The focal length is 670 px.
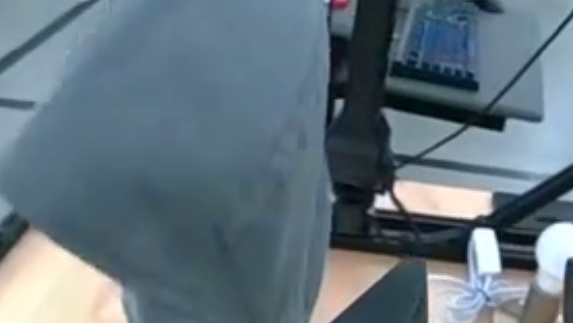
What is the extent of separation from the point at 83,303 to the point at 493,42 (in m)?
0.962

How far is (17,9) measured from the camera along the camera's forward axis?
3.787 metres

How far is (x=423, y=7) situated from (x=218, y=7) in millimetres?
1315

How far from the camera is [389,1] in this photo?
2.219ft

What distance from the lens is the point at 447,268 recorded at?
0.816 meters

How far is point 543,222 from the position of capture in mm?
818

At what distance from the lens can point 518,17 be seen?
153.6 cm

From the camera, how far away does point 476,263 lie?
0.756 m

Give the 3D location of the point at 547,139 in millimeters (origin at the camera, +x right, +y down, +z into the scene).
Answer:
(1161, -98, 2841)

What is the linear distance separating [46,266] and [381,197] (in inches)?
16.16

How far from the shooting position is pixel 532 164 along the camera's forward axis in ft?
8.658

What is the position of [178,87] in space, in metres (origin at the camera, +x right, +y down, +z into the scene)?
(-0.028, -0.020, 0.195)

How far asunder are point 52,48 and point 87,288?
2846mm

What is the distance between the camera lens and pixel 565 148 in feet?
9.134

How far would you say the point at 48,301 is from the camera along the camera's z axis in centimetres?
73.9

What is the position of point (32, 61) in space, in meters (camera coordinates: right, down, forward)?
(-1.093, -0.444, 3.262)

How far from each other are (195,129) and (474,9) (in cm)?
140.8
